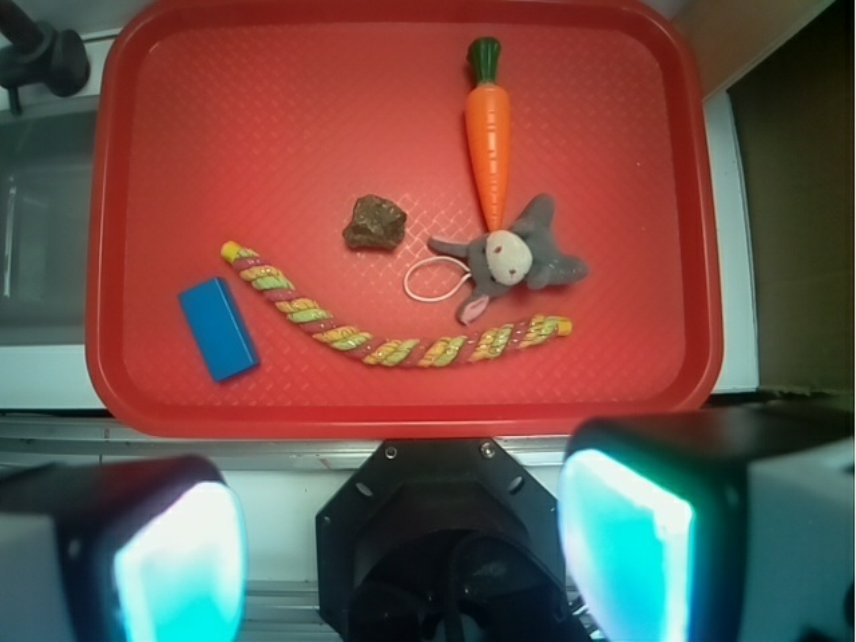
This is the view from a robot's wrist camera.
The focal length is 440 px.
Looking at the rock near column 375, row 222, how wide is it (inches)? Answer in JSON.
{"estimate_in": 1.4}

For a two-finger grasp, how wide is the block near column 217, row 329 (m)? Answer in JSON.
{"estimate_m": 0.030}

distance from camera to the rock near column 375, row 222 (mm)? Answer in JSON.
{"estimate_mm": 256}

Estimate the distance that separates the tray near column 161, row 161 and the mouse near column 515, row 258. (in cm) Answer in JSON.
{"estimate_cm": 23.8}

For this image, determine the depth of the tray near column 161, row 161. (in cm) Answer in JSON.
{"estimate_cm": 28.4}

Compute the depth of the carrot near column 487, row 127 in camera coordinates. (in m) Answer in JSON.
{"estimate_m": 0.270}

